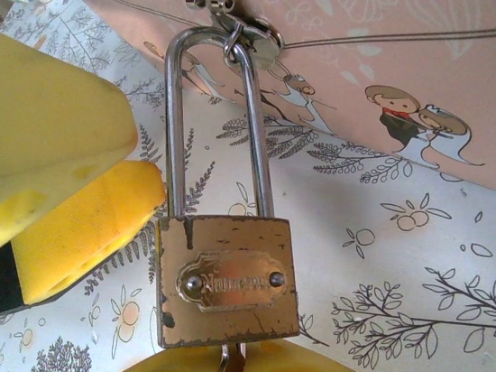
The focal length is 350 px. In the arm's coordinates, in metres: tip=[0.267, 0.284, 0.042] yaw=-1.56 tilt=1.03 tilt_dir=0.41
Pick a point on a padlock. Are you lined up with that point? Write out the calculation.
Padlock: pixel (226, 280)
Going straight down, the gripper lands at: (280, 358)
Error right in the picture ~ 0.017 m (measured in the arm's xy plane; from this camera angle, the point appears left of the landing spot)
Error up in the picture ~ 0.009 m
Picture right, in the arm's axes = (cos(yaw), sin(yaw)) = (cos(-1.56), sin(-1.56)) = (0.011, -1.000)
Picture up, in the arm's axes = (-sin(yaw), cos(yaw)) = (1.000, 0.011)
Move = error right * picture right + error up * picture up = 0.017 * (0.011, -1.000) + 0.009 * (1.000, 0.011) = (0.009, -0.017) m
Goal = tip + move = (0.267, 0.284) + (0.009, -0.017) = (0.276, 0.267) m
Length of the move = sqrt(0.009**2 + (-0.017)**2) = 0.019 m
Lined up (within 0.02 m)? 0.019 < 0.02, so yes
